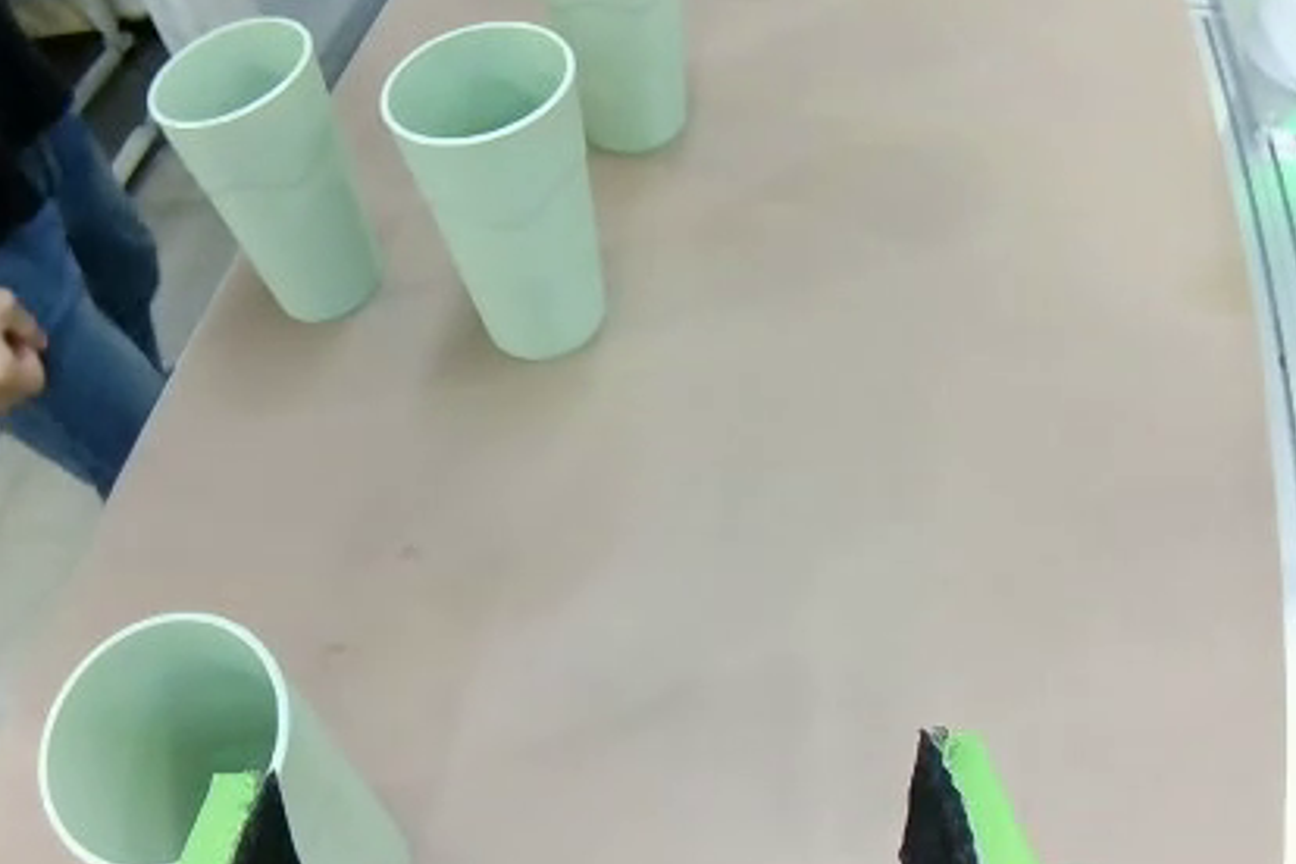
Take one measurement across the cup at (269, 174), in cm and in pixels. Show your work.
True size ≈ 7.5 cm
Edges: (207, 195), (344, 151)
Size in the image = √((344 − 207)² + (195 − 151)²) = 144 px
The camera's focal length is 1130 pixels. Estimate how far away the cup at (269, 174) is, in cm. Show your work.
Distance = focal length × true size ÷ size in the image = 1130 × 7.5 ÷ 144 = 58.9 cm
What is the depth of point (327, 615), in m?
0.535
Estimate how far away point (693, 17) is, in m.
0.752
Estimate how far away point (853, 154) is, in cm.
64.2
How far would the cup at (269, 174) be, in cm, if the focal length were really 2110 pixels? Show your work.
Distance = focal length × true size ÷ size in the image = 2110 × 7.5 ÷ 144 = 109.9 cm
